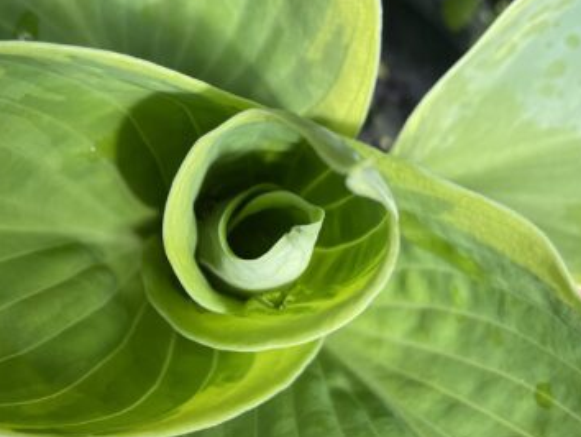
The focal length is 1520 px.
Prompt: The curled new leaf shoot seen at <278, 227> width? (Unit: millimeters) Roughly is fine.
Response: 66

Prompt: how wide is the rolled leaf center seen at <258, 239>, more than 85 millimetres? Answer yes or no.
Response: No

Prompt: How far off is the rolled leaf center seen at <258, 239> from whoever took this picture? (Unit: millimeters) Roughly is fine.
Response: 407

